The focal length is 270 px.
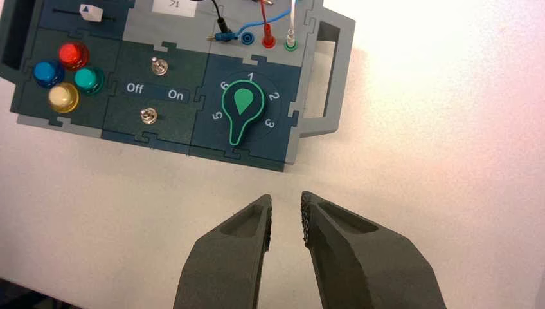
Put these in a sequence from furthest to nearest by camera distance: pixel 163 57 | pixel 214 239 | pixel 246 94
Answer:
1. pixel 163 57
2. pixel 246 94
3. pixel 214 239

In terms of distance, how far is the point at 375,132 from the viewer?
360mm

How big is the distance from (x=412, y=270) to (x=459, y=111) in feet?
1.194

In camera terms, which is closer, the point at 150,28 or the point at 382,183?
the point at 150,28

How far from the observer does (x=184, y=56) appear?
294 mm

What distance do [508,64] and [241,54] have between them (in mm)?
347

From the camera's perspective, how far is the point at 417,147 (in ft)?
1.165

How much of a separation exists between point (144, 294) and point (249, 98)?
0.304 metres

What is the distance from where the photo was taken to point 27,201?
38.8 centimetres

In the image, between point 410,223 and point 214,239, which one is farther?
point 410,223

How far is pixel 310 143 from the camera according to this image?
36.5 cm

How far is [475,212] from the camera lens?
34.5 centimetres

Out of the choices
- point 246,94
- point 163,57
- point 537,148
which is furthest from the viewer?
point 537,148

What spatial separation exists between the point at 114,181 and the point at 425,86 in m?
0.443

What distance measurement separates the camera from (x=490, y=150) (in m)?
0.348

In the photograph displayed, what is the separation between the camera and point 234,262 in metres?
0.072

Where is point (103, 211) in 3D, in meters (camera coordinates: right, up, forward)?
(-0.231, -0.077, 0.379)

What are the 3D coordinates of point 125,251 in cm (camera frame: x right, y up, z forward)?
(-19.7, -13.1, 37.4)

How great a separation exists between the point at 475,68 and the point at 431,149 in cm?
12.1

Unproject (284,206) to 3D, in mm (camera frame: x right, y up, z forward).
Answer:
(21, -67, 362)

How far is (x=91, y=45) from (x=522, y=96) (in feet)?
1.733

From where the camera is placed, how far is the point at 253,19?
29.1cm

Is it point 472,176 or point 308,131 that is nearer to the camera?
point 308,131
